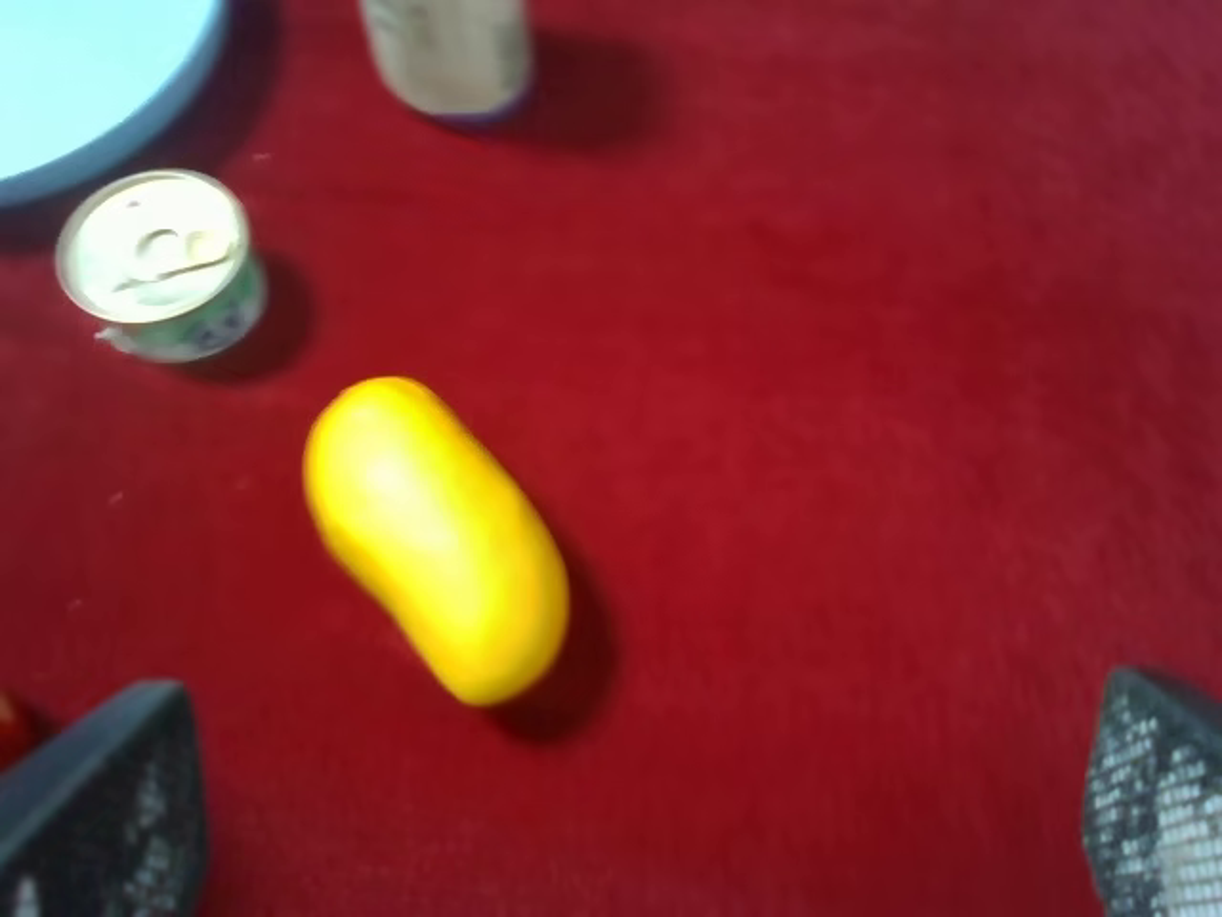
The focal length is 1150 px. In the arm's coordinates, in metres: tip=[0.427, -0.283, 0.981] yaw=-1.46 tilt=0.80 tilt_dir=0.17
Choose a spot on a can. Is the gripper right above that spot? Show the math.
Can: at (155, 258)
Spot straight below the gripper: (671, 895)
Gap right in the image ≈ -0.182 m
Gap up in the image ≈ 0.217 m
Image right, in the arm's axes = (cos(yaw), sin(yaw)) = (cos(-1.46), sin(-1.46)) = (0.111, -0.994)
Image up, in the arm's axes = (-sin(yaw), cos(yaw)) = (0.994, 0.111)
Move = gap right × image right + gap up × image up = -0.182 × (0.111, -0.994) + 0.217 × (0.994, 0.111) = (0.195, 0.205) m
Goal = tip + move = (0.427, -0.283) + (0.195, 0.205) = (0.622, -0.078) m
Length of the move = √(0.195² + 0.205²) = 0.283 m
Lined up (within 0.02 m)? 0.283 ≥ 0.02, so no
